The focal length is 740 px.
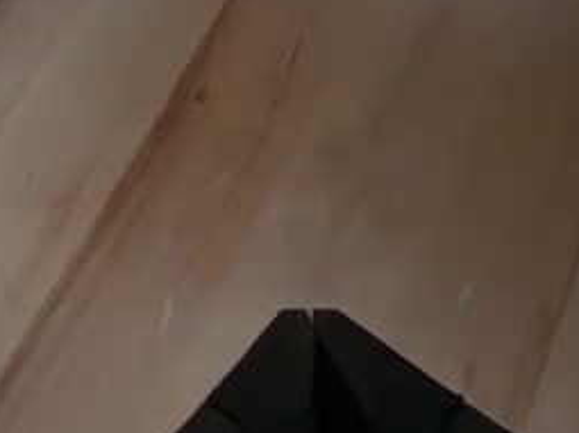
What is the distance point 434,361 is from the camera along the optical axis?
0.694 feet

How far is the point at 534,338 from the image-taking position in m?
0.215

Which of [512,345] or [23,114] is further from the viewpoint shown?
[23,114]

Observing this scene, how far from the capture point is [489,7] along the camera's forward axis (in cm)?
26.2

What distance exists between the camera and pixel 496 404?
0.679 ft

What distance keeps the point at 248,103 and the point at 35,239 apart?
8.2 centimetres

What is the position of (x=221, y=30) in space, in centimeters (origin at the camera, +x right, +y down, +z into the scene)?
(-2.4, -6.5, 25.8)

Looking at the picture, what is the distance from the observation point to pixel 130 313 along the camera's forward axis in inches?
8.51

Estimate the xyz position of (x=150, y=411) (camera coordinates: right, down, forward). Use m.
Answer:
(-0.039, 0.055, 0.205)

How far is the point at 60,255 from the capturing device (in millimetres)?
224

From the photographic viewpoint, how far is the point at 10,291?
0.717 feet

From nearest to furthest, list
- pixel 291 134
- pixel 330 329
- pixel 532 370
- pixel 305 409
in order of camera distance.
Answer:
pixel 305 409, pixel 330 329, pixel 532 370, pixel 291 134

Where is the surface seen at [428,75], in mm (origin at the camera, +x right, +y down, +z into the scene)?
(46, -47, 251)

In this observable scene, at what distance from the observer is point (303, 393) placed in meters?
0.077

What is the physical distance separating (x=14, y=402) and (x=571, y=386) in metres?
0.157

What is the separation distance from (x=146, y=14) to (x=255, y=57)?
44 millimetres

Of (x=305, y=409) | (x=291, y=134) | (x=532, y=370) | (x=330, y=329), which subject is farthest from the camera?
(x=291, y=134)

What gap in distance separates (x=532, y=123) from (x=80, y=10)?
161 millimetres

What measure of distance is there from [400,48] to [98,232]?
119mm

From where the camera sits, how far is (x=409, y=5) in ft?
0.862

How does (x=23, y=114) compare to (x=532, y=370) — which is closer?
(x=532, y=370)

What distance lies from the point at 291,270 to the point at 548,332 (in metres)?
0.076

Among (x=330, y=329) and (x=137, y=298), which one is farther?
(x=137, y=298)
